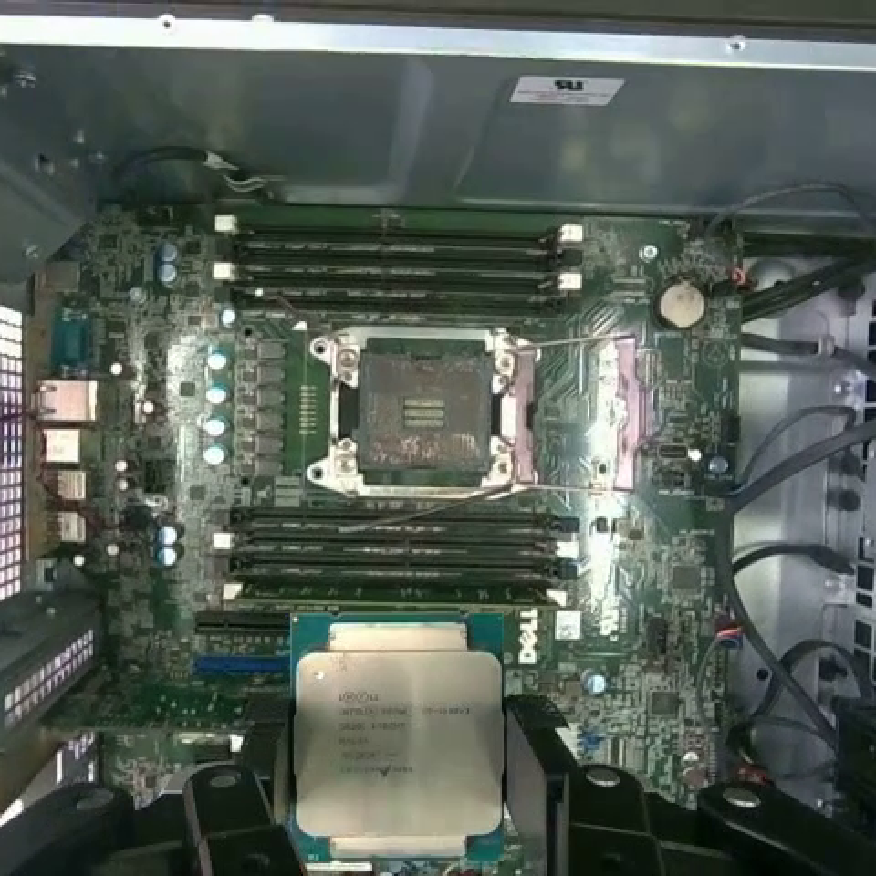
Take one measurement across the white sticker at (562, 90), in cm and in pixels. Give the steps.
Real size ≈ 3.0 cm
Opposite edges: (514, 89), (616, 93)
Size in the image = √((616 − 514)² + (93 − 89)²) = 102 px
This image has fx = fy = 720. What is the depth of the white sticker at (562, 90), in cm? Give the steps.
Depth = focal length × real size / size in the image = 720 × 3.0 / 102 = 21.2 cm
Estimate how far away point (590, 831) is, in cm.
9.4
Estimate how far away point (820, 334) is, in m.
0.347
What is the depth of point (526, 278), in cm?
32.4
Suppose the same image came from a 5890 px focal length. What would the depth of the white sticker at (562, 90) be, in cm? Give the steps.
Depth = focal length × real size / size in the image = 5890 × 3.0 / 102 = 173.2 cm
